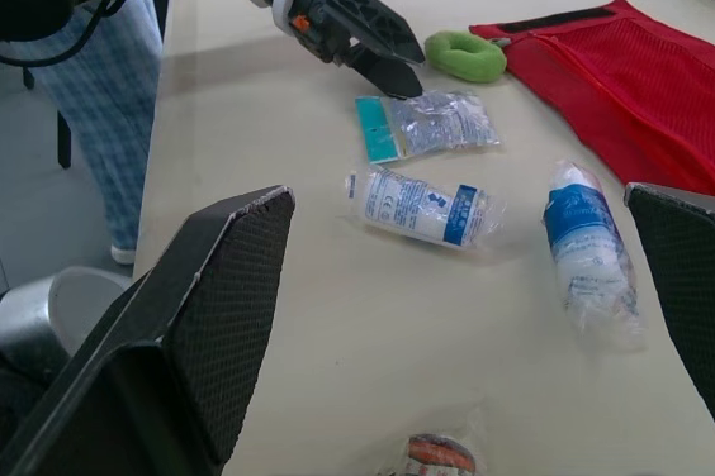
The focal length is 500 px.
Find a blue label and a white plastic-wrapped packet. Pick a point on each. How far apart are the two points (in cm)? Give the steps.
Blue label: pixel (463, 203), depth ~ 26.9 cm
White plastic-wrapped packet: pixel (396, 203), depth ~ 27.0 cm
Gap across the image ~ 3.6 cm
Depth gap = 27.0 - 26.9 = 0.1 cm
Total distance = sqrt(gap across the image**2 + depth gap**2) = sqrt(3.6**2 + 0.1**2) = 3.6 cm
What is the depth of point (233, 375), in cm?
7.1
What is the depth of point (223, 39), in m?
0.455
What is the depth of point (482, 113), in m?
0.373
